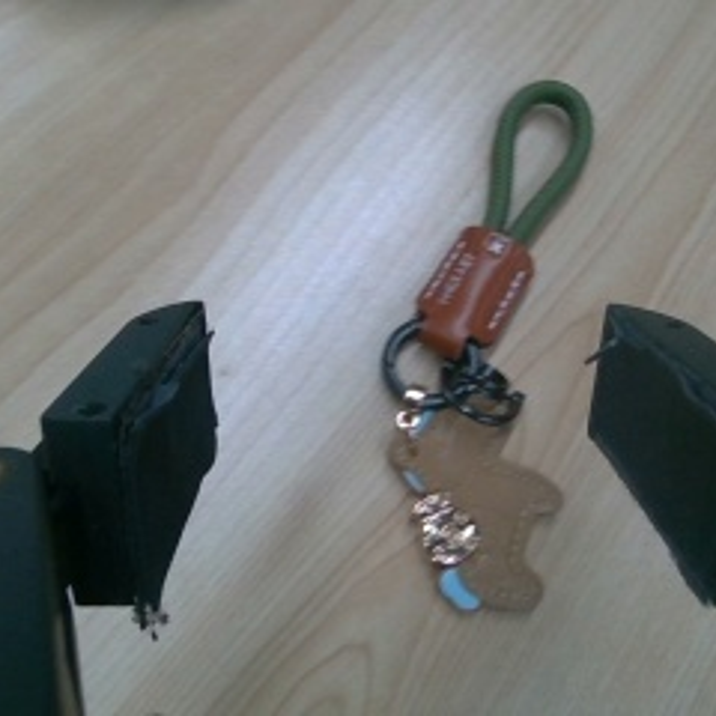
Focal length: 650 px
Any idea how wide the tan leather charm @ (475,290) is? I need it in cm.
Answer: roughly 2.4 centimeters
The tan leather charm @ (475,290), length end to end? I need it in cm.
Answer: roughly 4.0 centimeters
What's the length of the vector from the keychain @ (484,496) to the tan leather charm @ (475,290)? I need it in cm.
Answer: roughly 5.8 centimeters
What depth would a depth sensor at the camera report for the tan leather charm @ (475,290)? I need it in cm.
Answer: roughly 18.7 centimeters
